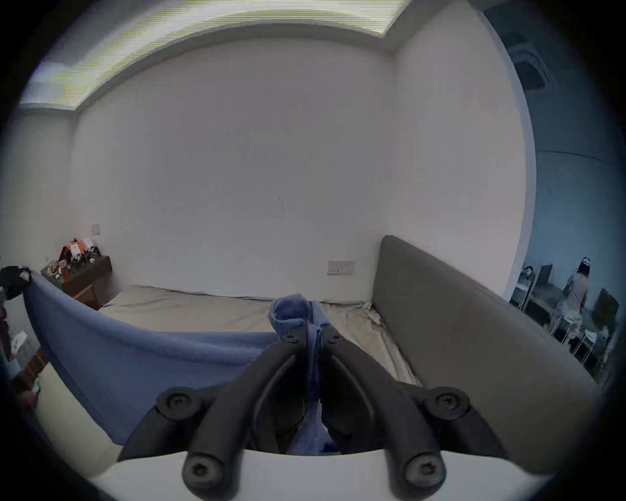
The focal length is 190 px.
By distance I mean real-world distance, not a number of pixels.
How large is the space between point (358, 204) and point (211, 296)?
116.1 cm

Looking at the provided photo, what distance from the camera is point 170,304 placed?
97.3 cm

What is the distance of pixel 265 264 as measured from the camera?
1.137 meters

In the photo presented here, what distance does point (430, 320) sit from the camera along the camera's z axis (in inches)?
24.22

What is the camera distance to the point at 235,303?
1123 millimetres

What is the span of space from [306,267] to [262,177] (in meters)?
0.606

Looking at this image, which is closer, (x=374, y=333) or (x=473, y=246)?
(x=473, y=246)

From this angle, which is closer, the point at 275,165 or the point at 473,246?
the point at 473,246

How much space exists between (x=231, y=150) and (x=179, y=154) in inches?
14.52

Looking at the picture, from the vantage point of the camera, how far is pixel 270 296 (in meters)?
1.210

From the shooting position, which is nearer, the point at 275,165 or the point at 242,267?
the point at 275,165

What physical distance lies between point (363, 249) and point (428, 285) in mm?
546

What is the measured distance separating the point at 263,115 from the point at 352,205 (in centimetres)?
76.1

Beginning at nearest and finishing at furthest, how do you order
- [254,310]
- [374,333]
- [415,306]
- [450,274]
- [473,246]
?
1. [473,246]
2. [450,274]
3. [415,306]
4. [374,333]
5. [254,310]

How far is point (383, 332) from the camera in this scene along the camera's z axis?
37.44 inches

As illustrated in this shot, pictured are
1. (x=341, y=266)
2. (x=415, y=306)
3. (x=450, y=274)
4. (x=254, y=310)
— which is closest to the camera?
(x=450, y=274)

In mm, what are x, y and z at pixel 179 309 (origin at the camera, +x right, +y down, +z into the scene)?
(-855, 377, 955)

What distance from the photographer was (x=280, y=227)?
1.075 m

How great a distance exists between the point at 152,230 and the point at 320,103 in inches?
54.65

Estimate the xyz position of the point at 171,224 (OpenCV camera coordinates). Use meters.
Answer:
(-0.941, -0.176, 0.990)

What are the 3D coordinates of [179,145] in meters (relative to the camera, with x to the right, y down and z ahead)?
(-0.837, -0.661, 0.845)

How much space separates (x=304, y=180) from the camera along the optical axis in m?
1.005

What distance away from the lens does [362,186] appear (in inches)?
40.96
